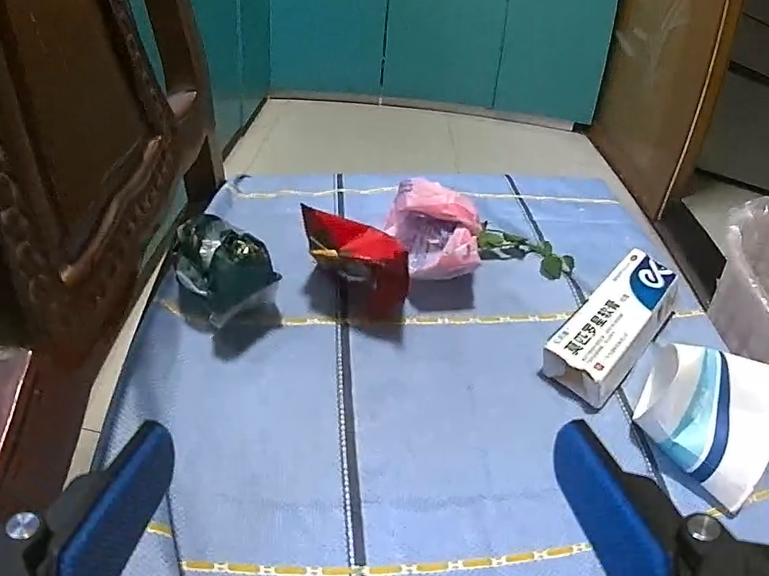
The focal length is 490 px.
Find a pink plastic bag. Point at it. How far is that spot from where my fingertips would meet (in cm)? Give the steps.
Where the fingertips would meet: pixel (360, 420), depth ≈ 13.1 cm
Pink plastic bag: pixel (437, 233), depth ≈ 31.9 cm
Ahead = object depth - fingertip depth = 31.9 - 13.1 = 18.8 cm
Right of the fingertips ≈ 5.1 cm
Down from the fingertips ≈ -7.4 cm
Distance = sqrt(ahead^2 + right^2 + down^2) = sqrt(18.8^2 + 5.1^2 + (-7.4)^2) = 20.8 cm
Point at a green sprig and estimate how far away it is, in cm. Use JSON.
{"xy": [529, 249], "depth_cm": 35.9}
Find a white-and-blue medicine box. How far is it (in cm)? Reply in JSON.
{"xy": [612, 333], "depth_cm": 26.6}
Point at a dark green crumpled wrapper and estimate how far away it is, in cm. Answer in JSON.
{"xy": [223, 265], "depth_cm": 27.1}
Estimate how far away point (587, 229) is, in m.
0.396
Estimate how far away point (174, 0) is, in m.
0.304
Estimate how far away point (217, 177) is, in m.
0.412
